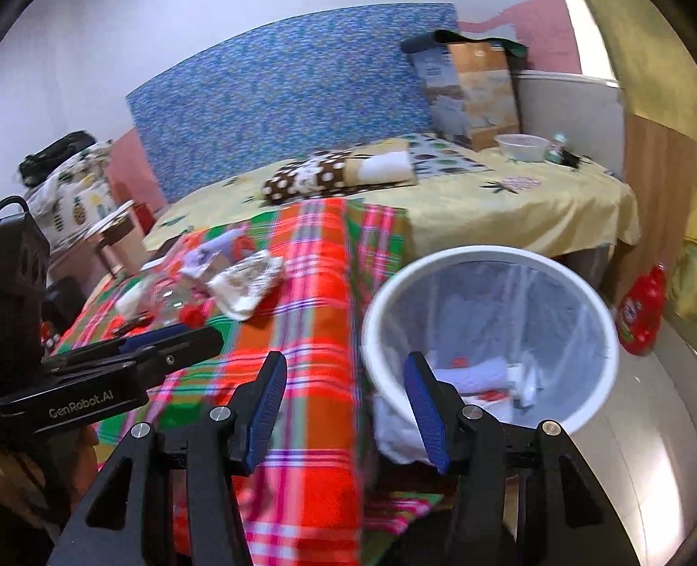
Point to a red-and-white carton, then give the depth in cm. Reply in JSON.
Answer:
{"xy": [495, 395], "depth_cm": 26.4}

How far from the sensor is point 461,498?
44mm

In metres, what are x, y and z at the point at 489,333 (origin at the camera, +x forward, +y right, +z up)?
(0.335, 0.186, -0.066)

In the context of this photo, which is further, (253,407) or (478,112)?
(478,112)

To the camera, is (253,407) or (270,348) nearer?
(253,407)

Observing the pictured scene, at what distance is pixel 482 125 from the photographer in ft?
3.195

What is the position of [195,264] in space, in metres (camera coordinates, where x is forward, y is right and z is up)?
(0.355, -0.215, 0.027)

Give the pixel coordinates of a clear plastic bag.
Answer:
(532, 306)

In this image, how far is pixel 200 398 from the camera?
0.210m

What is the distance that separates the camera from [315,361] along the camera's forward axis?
22.7cm

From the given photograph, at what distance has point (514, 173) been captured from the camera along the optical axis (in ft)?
2.380

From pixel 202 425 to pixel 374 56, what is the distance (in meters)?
1.608

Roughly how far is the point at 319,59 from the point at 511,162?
1055 millimetres

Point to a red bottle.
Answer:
(644, 315)

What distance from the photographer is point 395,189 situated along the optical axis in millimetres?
761

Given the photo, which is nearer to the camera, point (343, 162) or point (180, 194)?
point (343, 162)

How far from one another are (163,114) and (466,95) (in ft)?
5.158

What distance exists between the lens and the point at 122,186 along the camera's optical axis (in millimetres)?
1290

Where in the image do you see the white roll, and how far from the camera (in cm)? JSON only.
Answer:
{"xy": [477, 375], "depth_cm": 28.1}

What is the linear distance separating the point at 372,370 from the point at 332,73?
58.54 inches

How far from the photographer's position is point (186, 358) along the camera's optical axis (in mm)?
128
